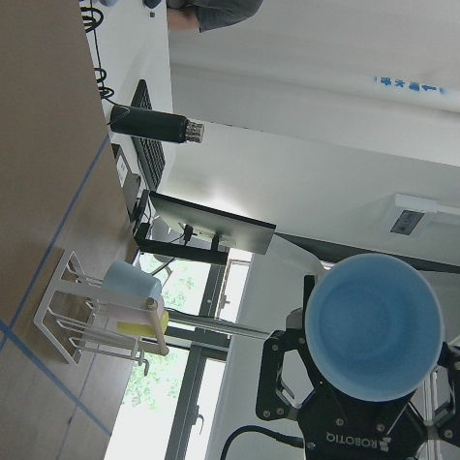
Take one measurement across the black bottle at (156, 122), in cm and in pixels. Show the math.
Real size ≈ 6.4 cm
Endpoints: (154, 138), (159, 111)
Size in the image = √((159 − 154)² + (138 − 111)²) = 27 px
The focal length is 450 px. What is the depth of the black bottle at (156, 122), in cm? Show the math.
Distance from the camera = focal length × real size / size in the image = 450 × 6.4 / 27 = 106.7 cm
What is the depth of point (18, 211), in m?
0.57
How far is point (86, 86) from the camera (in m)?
0.73
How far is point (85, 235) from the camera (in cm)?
82.6
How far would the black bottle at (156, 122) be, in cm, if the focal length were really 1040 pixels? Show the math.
Distance from the camera = focal length × real size / size in the image = 1040 × 6.4 / 27 = 246.5 cm
